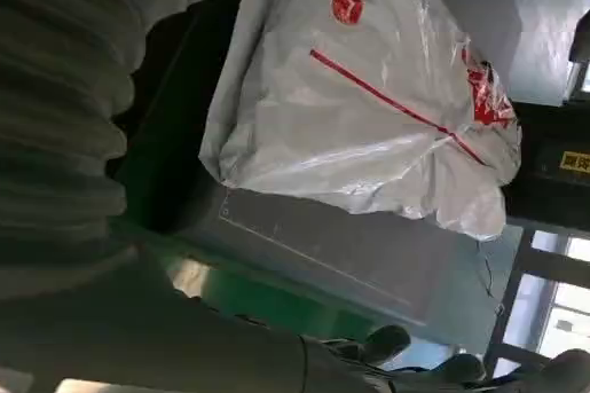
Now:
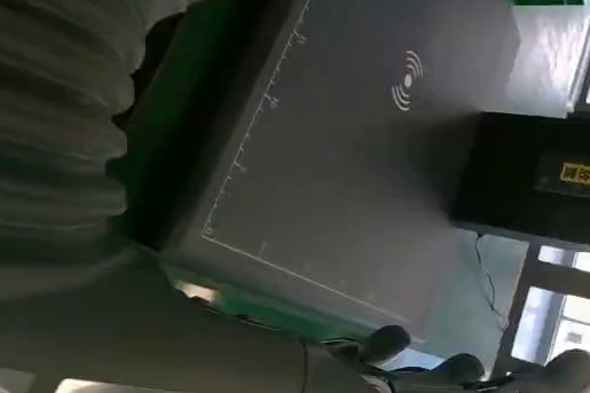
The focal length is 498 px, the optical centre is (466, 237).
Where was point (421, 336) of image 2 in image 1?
[421, 319]
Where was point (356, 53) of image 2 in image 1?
hidden
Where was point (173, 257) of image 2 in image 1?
[191, 236]
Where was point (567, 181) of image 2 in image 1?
[567, 169]
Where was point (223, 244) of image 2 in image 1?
[237, 225]
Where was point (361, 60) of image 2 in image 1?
hidden
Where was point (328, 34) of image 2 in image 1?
hidden
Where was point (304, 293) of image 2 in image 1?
[311, 275]
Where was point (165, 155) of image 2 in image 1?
[182, 137]
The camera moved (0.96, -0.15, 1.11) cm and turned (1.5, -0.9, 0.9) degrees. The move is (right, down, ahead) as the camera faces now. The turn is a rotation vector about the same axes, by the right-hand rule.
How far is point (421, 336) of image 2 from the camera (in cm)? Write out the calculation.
In image 1: (421, 319)
Lens distortion: small
Corrected for the turn = (421, 319) rotated by (-1.5, 0.9, -0.9) degrees = (430, 333)
Parallax in x = 430 − 421 = 9 px, too small to triangulate
Depth by eye ≈ 58.7 cm
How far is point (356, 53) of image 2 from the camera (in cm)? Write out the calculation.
In image 1: hidden, so can't triangulate
Depth by eye ≈ 38.3 cm
